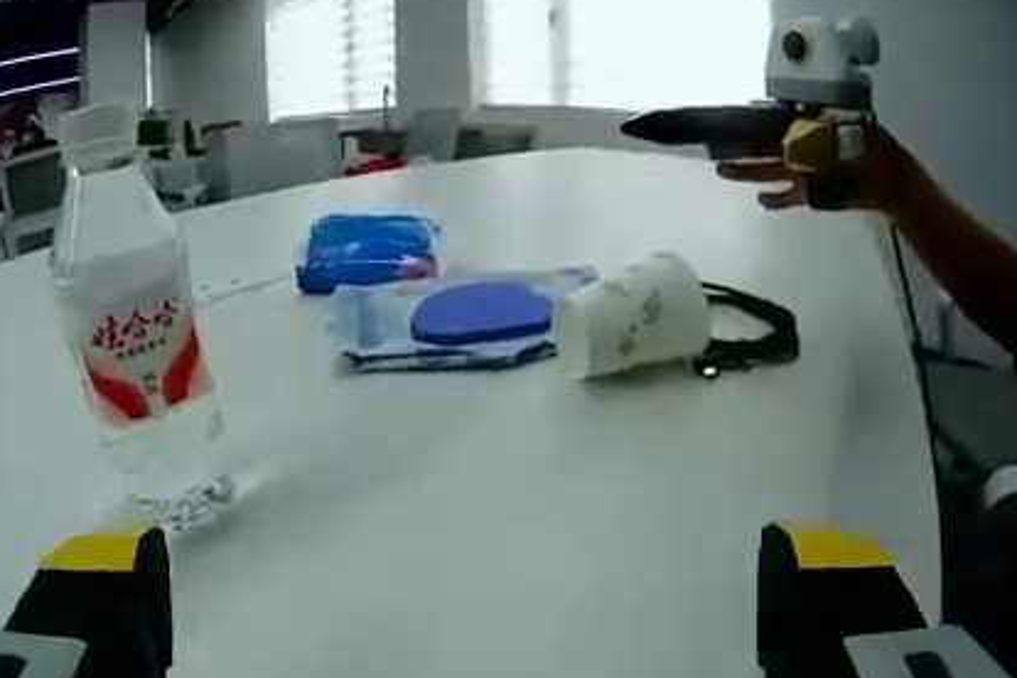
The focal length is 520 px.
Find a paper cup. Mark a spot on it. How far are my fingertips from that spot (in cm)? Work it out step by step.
Where the fingertips would meet: pixel (465, 491), depth ≈ 12.4 cm
Paper cup: pixel (637, 318), depth ≈ 29.1 cm
Ahead = object depth - fingertip depth = 29.1 - 12.4 = 16.7 cm
Right of the fingertips ≈ 9.6 cm
Down from the fingertips ≈ -3.5 cm
Total distance = √(ahead² + right² + down²) = √(16.7² + 9.6² + (-3.5)²) = 19.6 cm
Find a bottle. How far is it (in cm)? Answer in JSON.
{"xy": [119, 256], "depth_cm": 14.5}
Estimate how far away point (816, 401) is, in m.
0.269
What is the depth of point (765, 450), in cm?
23.3
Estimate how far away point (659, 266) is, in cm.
31.2
